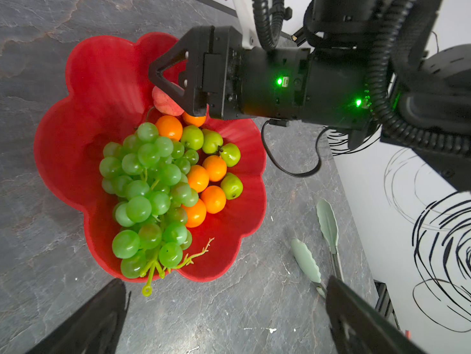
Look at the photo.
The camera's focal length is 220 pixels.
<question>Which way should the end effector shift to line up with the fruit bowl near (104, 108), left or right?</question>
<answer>I'm going with left.</answer>
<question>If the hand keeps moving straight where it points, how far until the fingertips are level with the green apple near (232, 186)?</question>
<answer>About 18 cm, forward only.</answer>
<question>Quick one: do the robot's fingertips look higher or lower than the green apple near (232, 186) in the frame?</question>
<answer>In the frame, the robot's fingertips appear lower than the green apple near (232, 186).</answer>
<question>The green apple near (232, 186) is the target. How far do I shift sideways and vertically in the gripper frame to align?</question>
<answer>Move the gripper 1 cm right and 6 cm down.</answer>
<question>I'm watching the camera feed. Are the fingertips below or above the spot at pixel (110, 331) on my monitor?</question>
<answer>In the 2D image, the fingertips are above the spot at pixel (110, 331).</answer>
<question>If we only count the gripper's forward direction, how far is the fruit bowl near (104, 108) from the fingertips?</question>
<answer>That'd be 16 cm.</answer>
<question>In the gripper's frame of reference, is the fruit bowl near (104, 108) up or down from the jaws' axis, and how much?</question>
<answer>The up/down offset of the fruit bowl near (104, 108) from the tool axis, in the end effector's frame, is 4 cm up.</answer>
